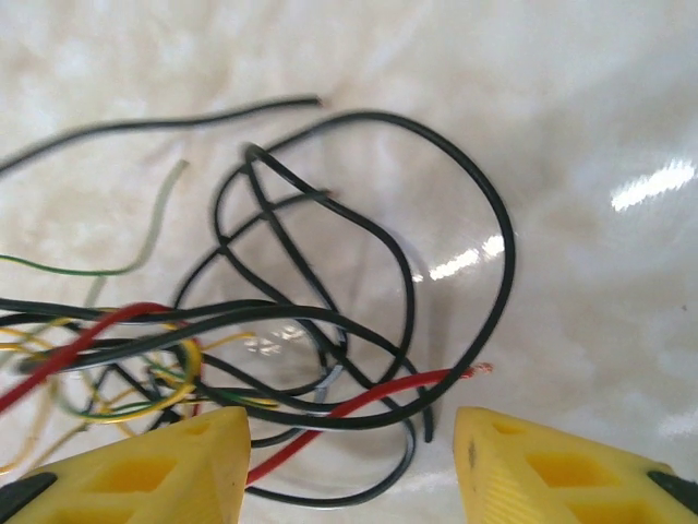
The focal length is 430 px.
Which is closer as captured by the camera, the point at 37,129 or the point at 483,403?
the point at 483,403

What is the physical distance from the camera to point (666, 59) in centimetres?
10.4

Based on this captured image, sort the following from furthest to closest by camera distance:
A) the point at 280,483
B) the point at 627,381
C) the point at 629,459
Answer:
1. the point at 280,483
2. the point at 627,381
3. the point at 629,459

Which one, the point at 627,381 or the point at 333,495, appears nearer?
the point at 627,381

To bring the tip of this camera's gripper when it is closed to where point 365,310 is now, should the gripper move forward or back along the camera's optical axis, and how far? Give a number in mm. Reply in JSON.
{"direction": "forward", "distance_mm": 50}

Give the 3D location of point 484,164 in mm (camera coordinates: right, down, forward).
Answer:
(39, -29, 123)

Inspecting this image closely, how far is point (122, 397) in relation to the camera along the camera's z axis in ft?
0.628

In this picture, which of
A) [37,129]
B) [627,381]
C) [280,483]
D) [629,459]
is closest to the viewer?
[629,459]

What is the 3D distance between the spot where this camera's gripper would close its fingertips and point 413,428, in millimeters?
54

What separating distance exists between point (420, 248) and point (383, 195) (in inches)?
0.80

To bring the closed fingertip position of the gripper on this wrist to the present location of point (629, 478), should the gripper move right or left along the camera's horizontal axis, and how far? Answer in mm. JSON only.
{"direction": "right", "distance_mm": 40}

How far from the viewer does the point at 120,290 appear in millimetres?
190

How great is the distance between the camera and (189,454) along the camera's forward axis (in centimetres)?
6.9

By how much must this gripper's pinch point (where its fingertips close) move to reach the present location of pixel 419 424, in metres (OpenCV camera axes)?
(0.022, 0.016, 0.047)

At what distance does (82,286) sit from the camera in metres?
0.200

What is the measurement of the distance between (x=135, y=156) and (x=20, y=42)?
90 mm

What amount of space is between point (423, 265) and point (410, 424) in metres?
0.052

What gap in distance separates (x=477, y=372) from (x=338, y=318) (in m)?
0.046

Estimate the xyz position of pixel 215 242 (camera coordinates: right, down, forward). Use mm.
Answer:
(-52, -9, 166)

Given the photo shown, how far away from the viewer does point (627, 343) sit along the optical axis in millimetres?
114

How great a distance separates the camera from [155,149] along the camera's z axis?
17.3 centimetres

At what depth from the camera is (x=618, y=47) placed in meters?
0.107

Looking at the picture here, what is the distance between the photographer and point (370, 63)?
0.133m

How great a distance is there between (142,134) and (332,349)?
119 millimetres

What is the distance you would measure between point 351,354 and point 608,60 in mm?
112

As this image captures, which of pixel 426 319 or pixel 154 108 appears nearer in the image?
pixel 426 319

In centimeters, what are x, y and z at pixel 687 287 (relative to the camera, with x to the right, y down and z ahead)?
(8.5, 0.5, 10.7)
